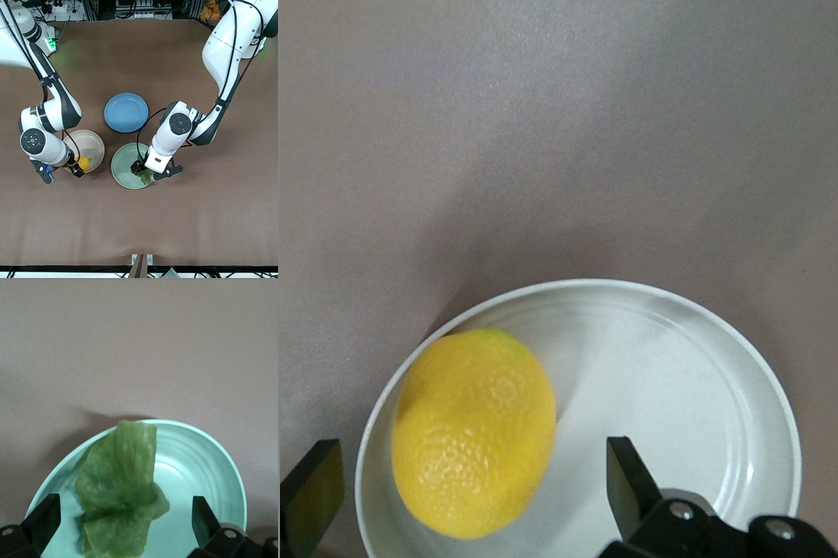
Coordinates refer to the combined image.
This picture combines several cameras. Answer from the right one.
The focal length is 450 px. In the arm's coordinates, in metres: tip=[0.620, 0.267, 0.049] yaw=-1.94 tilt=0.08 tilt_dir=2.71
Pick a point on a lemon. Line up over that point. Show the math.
Lemon: pixel (473, 434)
Spot straight below the gripper: (474, 444)
Error right in the image ≈ 0.000 m
Error up in the image ≈ 0.005 m
Image right, in the arm's axes = (cos(yaw), sin(yaw)) = (cos(-1.94), sin(-1.94)) = (-0.361, -0.933)
Image up, in the arm's axes = (-sin(yaw), cos(yaw)) = (0.933, -0.361)
Move = error right × image right + error up × image up = 0.000 × (-0.361, -0.933) + 0.005 × (0.933, -0.361) = (0.005, -0.002) m
New position = tip + move = (0.620, 0.267) + (0.005, -0.002) = (0.625, 0.265) m
Distance to move = √(0.005² + (-0.002)²) = 0.005 m
Lined up before moving (within 0.02 m)? 0.005 < 0.02, so yes
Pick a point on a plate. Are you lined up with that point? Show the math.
Plate: pixel (688, 384)
Spot straight below the gripper: (474, 444)
Error right in the image ≈ 0.099 m
Error up in the image ≈ -0.001 m
Image right, in the arm's axes = (cos(yaw), sin(yaw)) = (cos(-1.94), sin(-1.94)) = (-0.361, -0.933)
Image up, in the arm's axes = (-sin(yaw), cos(yaw)) = (0.933, -0.361)
Move = error right × image right + error up × image up = 0.099 × (-0.361, -0.933) + (-0.001) × (0.933, -0.361) = (-0.037, -0.092) m
New position = tip + move = (0.620, 0.267) + (-0.037, -0.092) = (0.583, 0.175) m
Distance to move = √((-0.037)² + (-0.092)²) = 0.099 m
Lined up (within 0.02 m)? 0.099 ≥ 0.02, so no
